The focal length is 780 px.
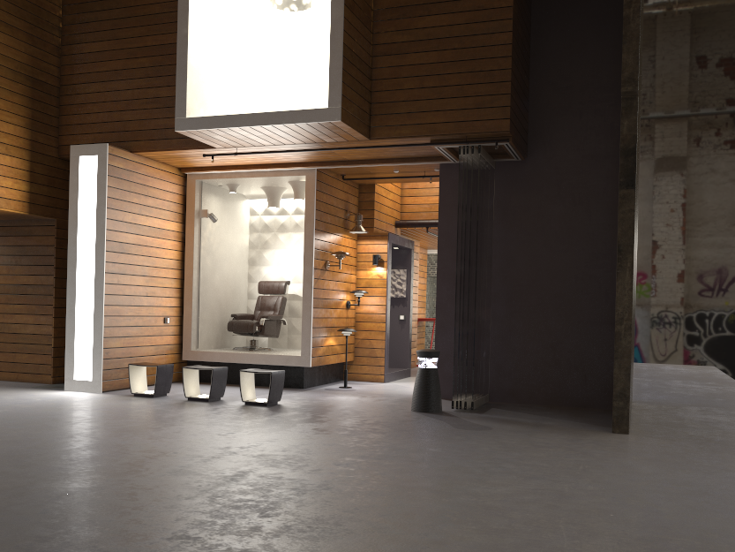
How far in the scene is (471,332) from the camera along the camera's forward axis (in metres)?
8.98

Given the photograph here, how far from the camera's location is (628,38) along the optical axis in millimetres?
7428

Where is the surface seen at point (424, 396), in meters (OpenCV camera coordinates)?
(0.63, 1.34, 8.59)

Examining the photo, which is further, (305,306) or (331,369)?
(331,369)

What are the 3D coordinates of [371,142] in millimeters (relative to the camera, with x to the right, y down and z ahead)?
(39, -1551, 9206)

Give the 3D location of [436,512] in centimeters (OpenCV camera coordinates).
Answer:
(38, 131, 428)

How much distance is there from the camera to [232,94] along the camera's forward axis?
9.78 meters

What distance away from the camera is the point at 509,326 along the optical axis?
9.81 metres

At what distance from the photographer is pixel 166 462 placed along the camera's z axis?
5424mm

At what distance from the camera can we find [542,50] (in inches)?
389

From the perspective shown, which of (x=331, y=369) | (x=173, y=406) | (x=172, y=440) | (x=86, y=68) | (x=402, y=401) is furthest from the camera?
(x=331, y=369)

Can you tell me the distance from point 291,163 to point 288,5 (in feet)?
6.69

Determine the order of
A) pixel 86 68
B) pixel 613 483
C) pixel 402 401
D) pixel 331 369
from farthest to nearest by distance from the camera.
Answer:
pixel 331 369
pixel 86 68
pixel 402 401
pixel 613 483

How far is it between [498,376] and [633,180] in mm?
3290

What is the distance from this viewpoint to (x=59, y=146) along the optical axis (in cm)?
1051

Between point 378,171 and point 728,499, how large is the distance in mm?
7180

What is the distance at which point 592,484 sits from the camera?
16.8ft

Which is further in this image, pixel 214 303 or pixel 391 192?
pixel 391 192

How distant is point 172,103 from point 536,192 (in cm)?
471

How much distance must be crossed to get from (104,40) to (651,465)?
8464 millimetres

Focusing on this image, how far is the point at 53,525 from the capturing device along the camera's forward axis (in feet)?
12.5

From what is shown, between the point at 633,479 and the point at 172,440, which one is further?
the point at 172,440

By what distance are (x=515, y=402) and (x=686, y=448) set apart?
3158 millimetres
